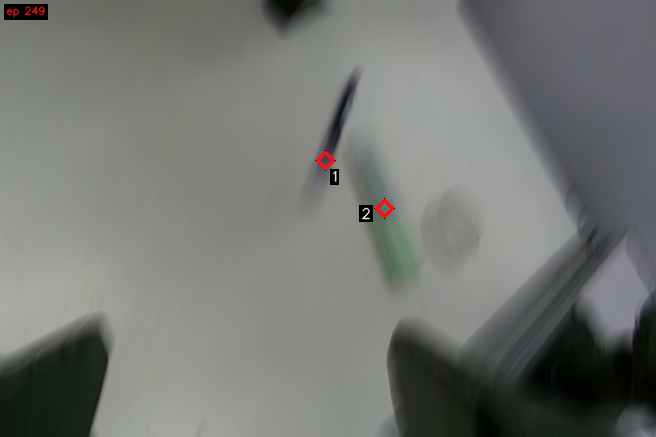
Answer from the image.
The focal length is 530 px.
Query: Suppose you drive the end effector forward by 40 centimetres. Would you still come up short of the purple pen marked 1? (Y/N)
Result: N
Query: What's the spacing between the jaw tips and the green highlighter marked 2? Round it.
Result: It measures 27 centimetres.
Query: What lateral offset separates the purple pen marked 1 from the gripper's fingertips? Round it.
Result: That's 5 centimetres right.
